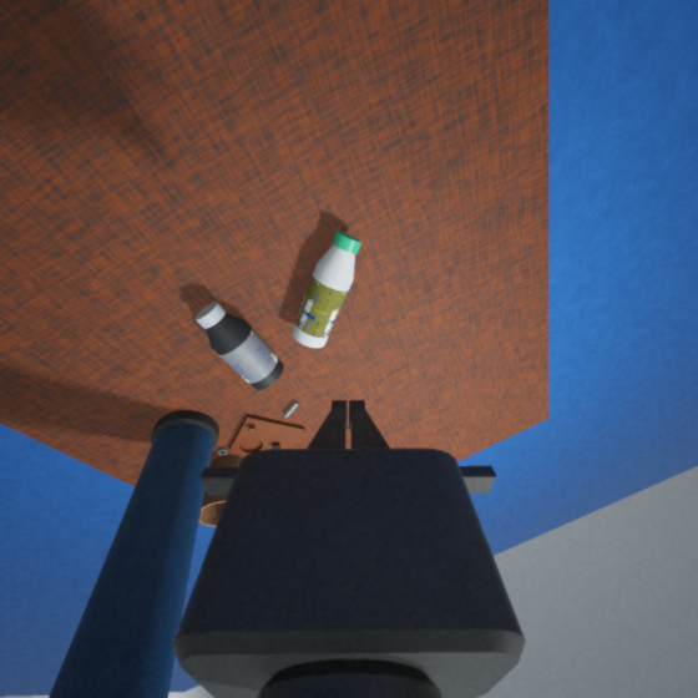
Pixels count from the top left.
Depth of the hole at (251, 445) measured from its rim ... 0.008 meters
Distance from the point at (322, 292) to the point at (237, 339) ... 0.110 meters
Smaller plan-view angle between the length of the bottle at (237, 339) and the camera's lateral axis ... 63 degrees
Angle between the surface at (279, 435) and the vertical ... 89 degrees
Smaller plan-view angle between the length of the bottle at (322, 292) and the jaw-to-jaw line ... 66 degrees
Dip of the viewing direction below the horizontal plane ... 53 degrees
